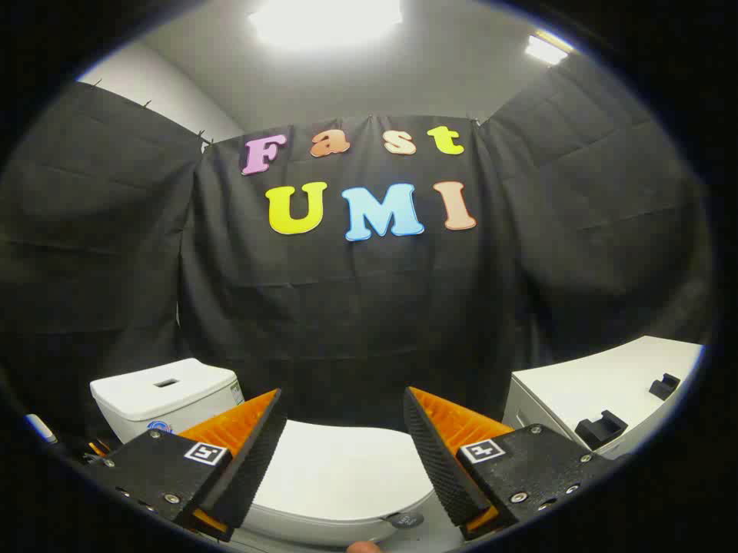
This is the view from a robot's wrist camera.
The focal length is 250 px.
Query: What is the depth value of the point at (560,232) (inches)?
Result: About 31.5 in
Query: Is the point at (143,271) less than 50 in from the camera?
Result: Yes
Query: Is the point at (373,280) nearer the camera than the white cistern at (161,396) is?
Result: No
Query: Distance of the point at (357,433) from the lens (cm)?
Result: About 44.1 cm
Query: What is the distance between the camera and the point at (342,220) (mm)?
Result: About 1125 mm
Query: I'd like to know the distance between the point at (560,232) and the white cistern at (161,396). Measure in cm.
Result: About 135.1 cm
